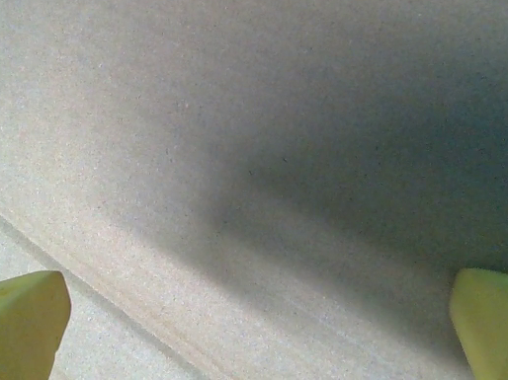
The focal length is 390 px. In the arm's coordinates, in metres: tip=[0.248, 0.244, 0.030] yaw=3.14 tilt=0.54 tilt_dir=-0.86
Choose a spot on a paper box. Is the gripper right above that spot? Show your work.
Paper box: pixel (233, 104)
Where the gripper would land: (282, 263)
Offset right in the image ≈ -0.014 m
Offset up in the image ≈ 0.046 m
Image right, in the arm's axes = (cos(yaw), sin(yaw)) = (cos(3.14), sin(3.14)) = (-1.000, 0.002)
Image up, in the arm's axes = (-sin(yaw), cos(yaw)) = (-0.002, -1.000)
Move = offset right · image right + offset up · image up = -0.014 · (-1.000, 0.002) + 0.046 · (-0.002, -1.000) = (0.014, -0.046) m
New position = tip + move = (0.248, 0.244) + (0.014, -0.046) = (0.262, 0.198) m
Distance to move = √(0.014² + (-0.046)²) = 0.048 m
Lined up (within 0.02 m)? 0.048 ≥ 0.02, so no
